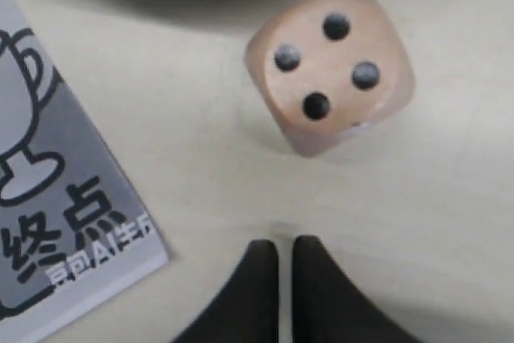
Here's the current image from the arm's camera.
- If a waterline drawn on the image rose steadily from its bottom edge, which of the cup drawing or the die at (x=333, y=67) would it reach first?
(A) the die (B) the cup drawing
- (B) the cup drawing
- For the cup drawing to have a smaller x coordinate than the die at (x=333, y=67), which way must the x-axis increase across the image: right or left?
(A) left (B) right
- (B) right
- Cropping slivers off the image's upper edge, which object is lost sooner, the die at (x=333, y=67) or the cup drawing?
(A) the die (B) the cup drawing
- (A) the die
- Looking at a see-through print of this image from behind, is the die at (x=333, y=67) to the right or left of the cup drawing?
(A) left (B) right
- (A) left
